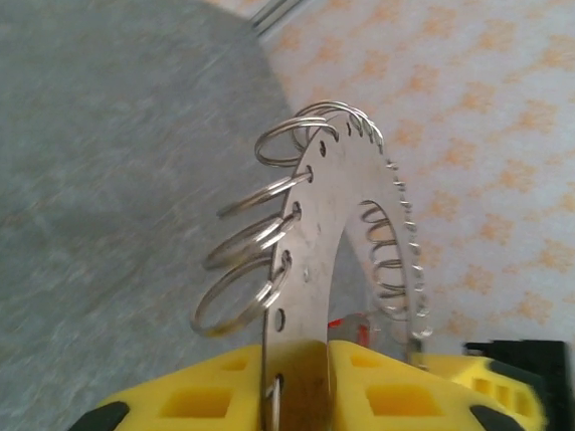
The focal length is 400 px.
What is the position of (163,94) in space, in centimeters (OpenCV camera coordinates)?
(-14.9, -14.5, 47.5)

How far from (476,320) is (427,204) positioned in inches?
8.79

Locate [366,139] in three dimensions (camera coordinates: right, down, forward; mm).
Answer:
(29, -28, 143)

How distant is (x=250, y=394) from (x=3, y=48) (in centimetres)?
40.0

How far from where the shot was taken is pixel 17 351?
26.3 cm

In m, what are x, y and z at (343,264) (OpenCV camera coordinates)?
(0.093, 0.082, 0.661)

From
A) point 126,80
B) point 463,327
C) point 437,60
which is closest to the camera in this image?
point 126,80

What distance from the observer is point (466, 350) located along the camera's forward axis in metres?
0.263

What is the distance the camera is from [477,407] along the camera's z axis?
0.205 feet

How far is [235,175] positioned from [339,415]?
0.474 metres

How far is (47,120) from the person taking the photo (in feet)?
1.130

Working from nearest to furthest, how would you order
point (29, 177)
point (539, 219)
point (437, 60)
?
point (29, 177)
point (539, 219)
point (437, 60)

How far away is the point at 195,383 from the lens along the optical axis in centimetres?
7.2

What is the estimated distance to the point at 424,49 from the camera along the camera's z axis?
0.669 meters

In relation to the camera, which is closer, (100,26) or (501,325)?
(100,26)

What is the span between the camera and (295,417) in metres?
0.075

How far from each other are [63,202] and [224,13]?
1.627 feet

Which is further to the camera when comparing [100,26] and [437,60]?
[437,60]

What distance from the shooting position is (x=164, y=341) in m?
0.350

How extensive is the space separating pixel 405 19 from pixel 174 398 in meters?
0.746

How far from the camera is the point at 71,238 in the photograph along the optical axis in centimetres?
32.1

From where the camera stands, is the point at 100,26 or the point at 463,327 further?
the point at 463,327

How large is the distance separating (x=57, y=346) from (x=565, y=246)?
685 millimetres
